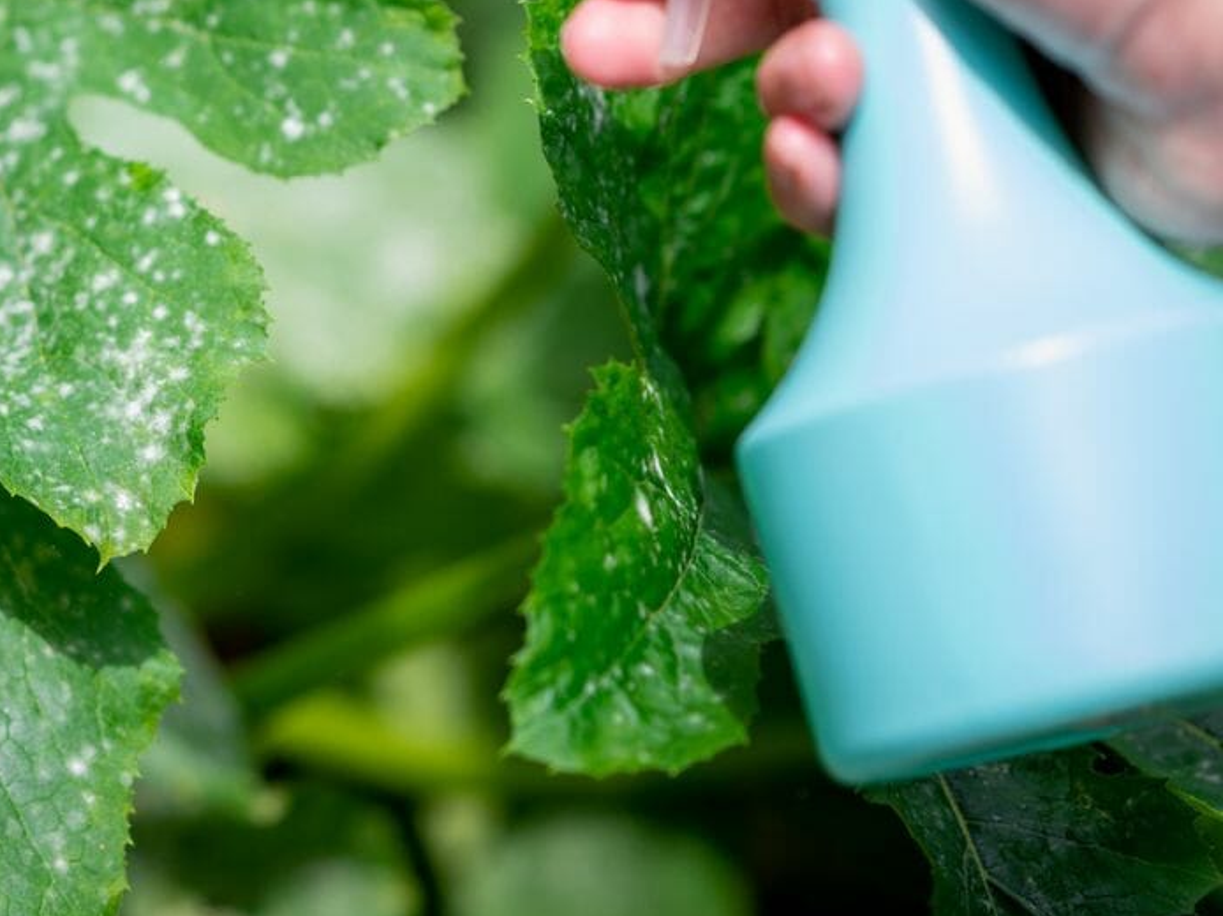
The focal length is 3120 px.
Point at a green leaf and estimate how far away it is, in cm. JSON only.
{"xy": [647, 425], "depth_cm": 58.8}
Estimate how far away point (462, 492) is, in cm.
85.9
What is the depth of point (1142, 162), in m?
0.552
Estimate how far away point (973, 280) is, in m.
0.524
